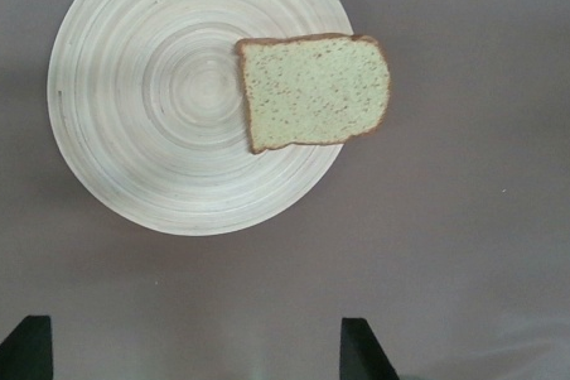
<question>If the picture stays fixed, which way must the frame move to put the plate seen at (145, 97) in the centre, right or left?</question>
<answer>left</answer>
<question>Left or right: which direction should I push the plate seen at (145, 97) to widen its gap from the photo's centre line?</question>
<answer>left</answer>
